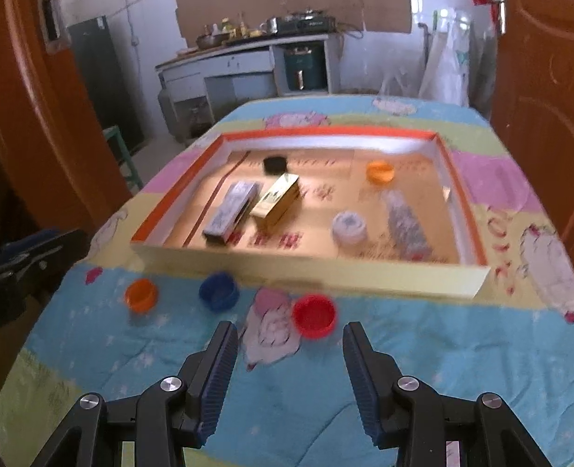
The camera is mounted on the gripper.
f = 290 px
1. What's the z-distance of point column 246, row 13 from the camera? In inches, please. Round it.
roughly 67 inches
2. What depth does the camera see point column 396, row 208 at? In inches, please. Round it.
roughly 9 inches
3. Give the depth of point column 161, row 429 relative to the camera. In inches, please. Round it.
roughly 2 inches
